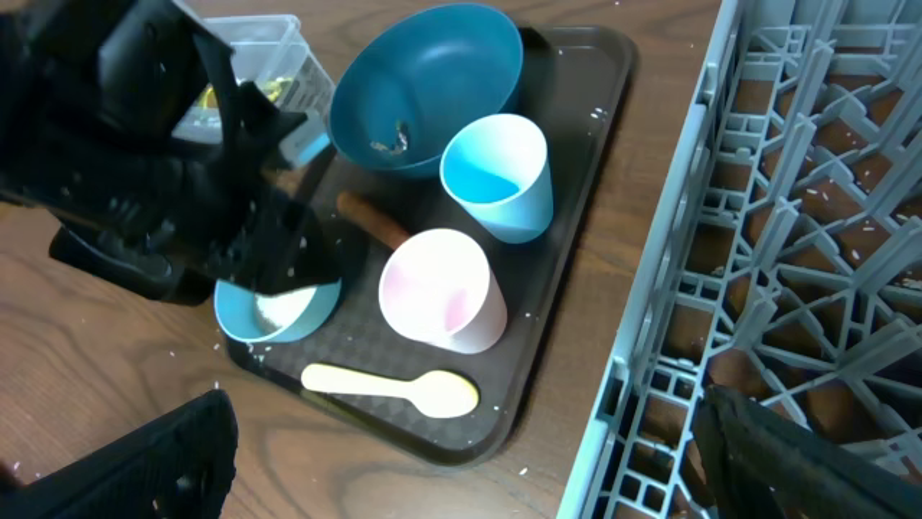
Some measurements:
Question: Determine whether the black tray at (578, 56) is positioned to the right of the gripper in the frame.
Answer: yes

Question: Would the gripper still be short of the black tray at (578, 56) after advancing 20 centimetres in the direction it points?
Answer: yes

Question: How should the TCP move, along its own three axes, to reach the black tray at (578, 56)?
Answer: 11.3 centimetres to the right, 6.1 centimetres up and 41.1 centimetres forward

